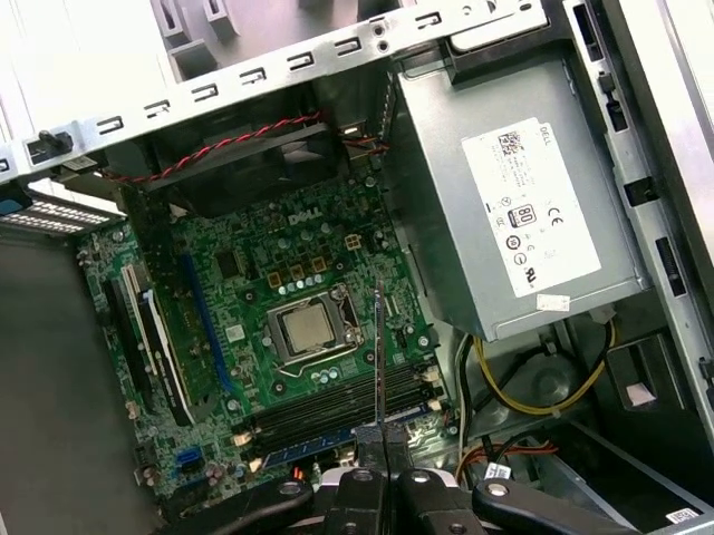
Please, the length of the white printed label near (537,220) in inches? No need to be exact. Return JSON. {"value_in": 3}
Could a parallel gripper set to 1.1 inches close around the processor socket? Return JSON. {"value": false}
